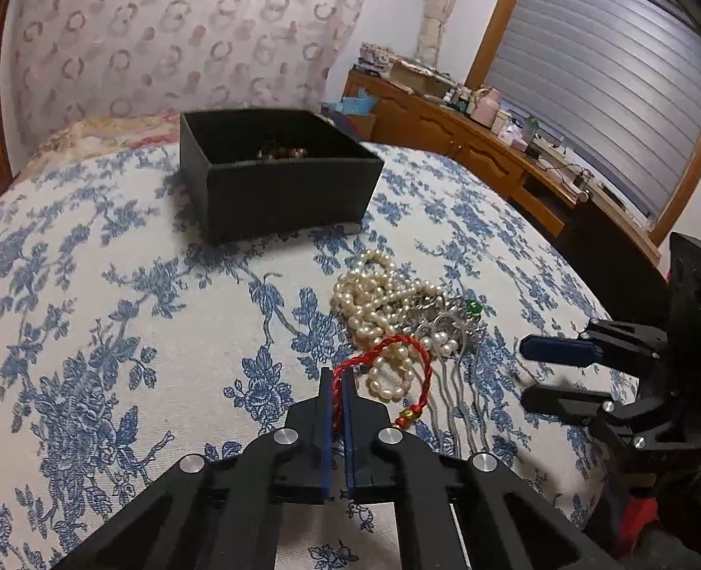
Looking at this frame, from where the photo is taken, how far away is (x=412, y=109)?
154.9 cm

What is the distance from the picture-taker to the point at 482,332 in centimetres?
19.7

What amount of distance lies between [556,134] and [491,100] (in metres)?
0.428

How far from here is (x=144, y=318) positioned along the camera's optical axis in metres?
0.130

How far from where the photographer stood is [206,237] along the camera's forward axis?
179 mm

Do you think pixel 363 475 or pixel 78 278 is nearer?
pixel 363 475

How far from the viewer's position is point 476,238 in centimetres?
29.7

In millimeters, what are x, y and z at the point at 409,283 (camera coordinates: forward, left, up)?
(196, -39, 1)

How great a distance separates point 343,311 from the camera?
167 millimetres

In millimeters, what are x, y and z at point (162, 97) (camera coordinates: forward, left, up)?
(1353, 1161, 1208)

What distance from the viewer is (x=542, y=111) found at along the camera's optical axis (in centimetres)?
130.2

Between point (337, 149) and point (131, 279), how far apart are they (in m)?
0.193

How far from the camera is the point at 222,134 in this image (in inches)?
9.22

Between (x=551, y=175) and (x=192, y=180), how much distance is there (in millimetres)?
1586

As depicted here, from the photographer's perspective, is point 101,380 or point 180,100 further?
point 180,100

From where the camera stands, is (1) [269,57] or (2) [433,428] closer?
(2) [433,428]

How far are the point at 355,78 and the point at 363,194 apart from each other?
219.0cm

